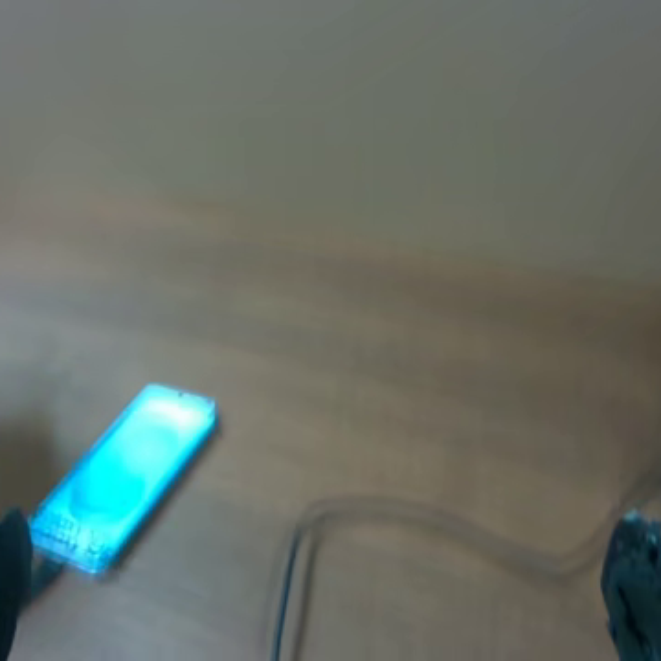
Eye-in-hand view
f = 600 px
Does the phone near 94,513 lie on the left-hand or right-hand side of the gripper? left
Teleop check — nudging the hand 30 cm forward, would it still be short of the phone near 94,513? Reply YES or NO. NO
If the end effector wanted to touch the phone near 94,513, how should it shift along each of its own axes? 14.9 cm to the left, 20.1 cm down, 23.1 cm forward
